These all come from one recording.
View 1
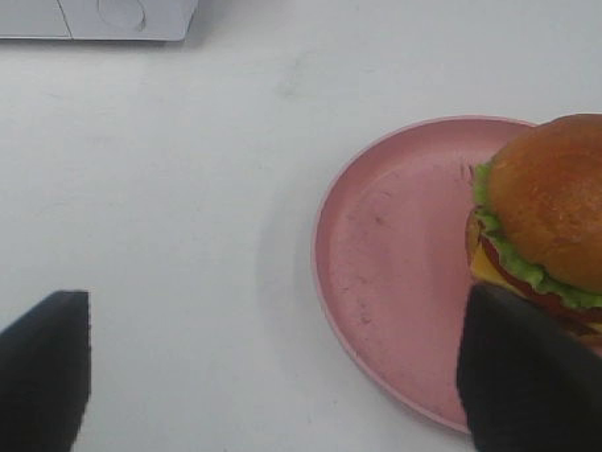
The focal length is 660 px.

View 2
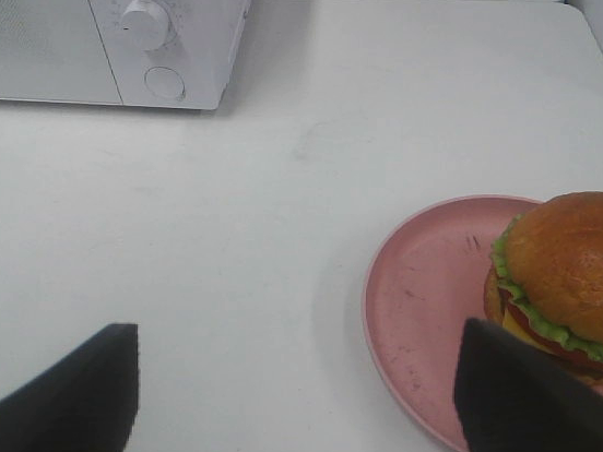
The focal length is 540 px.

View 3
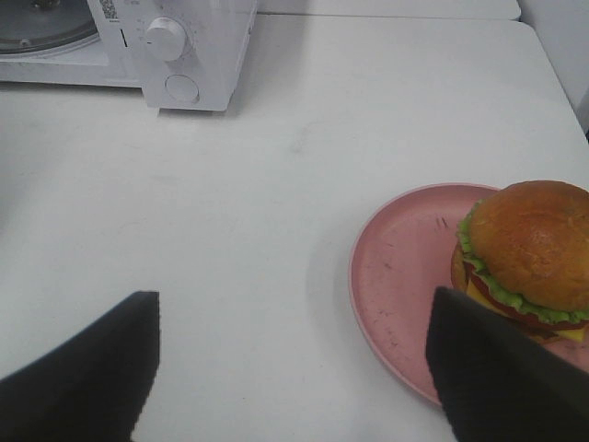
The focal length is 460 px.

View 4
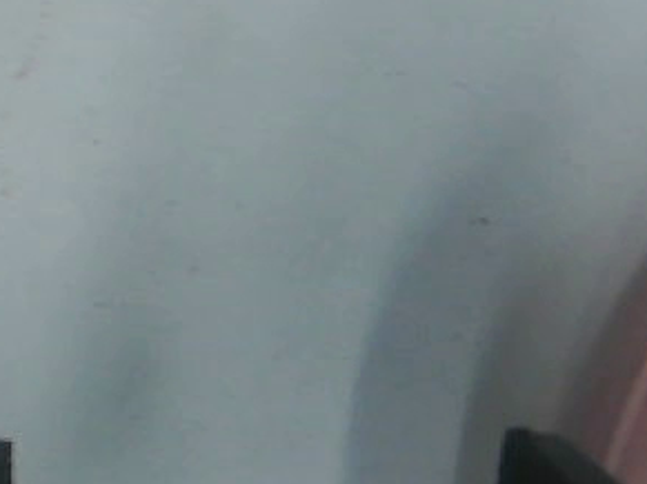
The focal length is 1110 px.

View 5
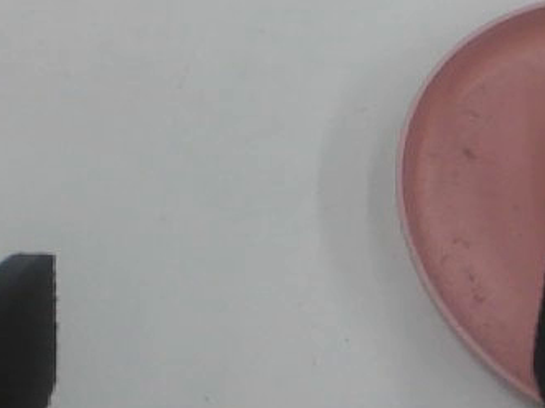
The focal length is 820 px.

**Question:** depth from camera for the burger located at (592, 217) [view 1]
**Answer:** Roughly 308 mm from the viewpoint.

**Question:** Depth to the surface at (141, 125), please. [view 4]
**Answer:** It's about 209 mm away.

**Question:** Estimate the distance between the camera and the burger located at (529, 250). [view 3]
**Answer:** The depth is 309 mm.

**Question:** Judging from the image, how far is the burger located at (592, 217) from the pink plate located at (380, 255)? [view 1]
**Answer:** Straight line: 130 mm.

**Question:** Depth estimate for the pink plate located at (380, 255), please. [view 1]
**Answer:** Roughly 405 mm from the viewpoint.

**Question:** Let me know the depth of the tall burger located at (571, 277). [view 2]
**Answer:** 311 mm, roughly.

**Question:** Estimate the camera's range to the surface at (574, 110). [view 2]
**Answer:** It's about 537 mm away.

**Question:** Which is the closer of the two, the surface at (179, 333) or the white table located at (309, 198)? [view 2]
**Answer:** I'd say the surface at (179, 333).

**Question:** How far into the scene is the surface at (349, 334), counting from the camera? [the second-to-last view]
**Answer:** I'd say 221 mm.

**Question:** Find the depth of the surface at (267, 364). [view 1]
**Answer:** 376 mm.

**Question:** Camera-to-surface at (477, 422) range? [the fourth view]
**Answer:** 229 mm from the camera.

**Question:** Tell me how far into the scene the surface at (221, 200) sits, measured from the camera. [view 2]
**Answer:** Somewhere near 469 mm.

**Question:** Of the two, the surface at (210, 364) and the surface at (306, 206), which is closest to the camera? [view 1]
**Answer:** Going with the surface at (210, 364).

